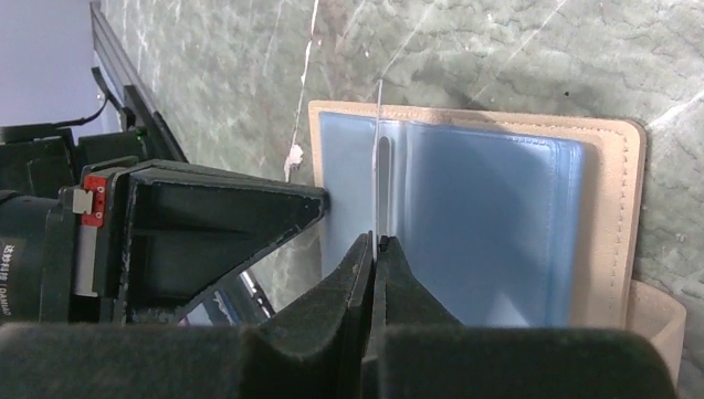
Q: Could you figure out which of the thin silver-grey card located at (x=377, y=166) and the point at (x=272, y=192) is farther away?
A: I think the point at (x=272, y=192).
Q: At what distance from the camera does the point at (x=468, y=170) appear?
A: 15.1 cm or so.
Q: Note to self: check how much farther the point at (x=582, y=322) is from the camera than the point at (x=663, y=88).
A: Estimated 2.8 cm.
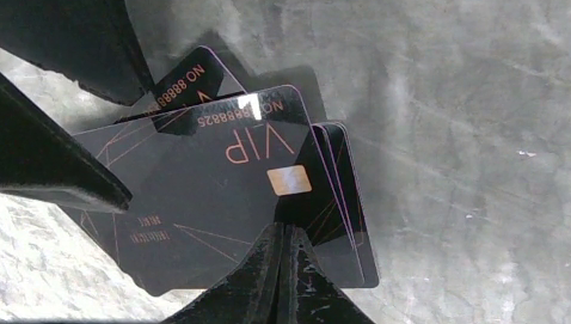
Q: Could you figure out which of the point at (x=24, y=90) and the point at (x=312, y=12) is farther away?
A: I think the point at (x=24, y=90).
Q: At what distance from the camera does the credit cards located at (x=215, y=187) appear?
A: 15.1 cm or so.
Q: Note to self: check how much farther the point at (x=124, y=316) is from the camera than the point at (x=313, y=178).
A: Estimated 6.3 cm.
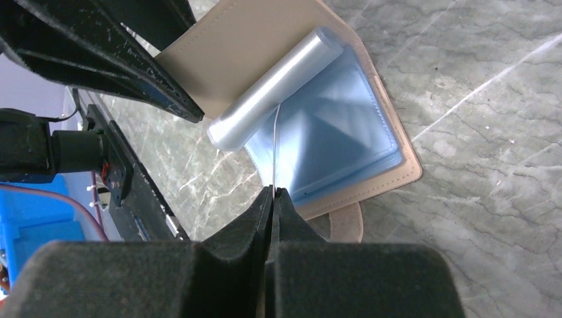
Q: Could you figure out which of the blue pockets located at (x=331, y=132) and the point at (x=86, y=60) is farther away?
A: I think the blue pockets located at (x=331, y=132).
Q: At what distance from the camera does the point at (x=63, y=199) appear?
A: 38.5 cm or so.
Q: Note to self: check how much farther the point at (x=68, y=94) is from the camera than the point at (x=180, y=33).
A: Estimated 46.3 cm.
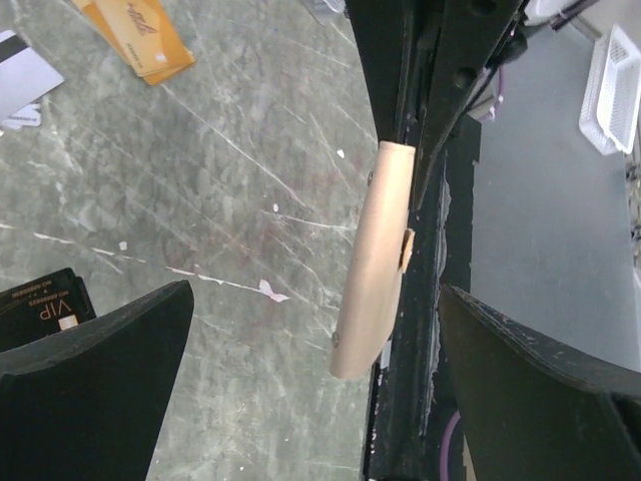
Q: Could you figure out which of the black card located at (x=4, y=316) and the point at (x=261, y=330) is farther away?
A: I think the point at (x=261, y=330).
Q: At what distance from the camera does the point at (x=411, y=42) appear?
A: 14.9 cm or so.
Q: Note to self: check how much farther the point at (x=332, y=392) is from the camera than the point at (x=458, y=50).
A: Estimated 26.9 cm.
